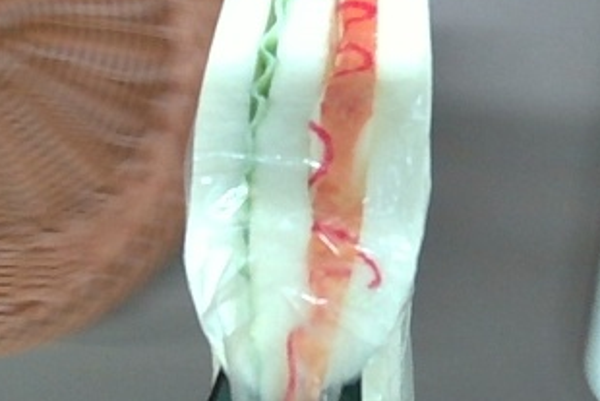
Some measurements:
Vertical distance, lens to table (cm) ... 34.1
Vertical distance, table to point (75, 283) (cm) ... 5.0
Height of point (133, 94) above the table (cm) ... 1.7
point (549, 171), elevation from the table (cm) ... 0.0
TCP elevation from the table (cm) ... 19.4
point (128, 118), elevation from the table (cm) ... 1.7
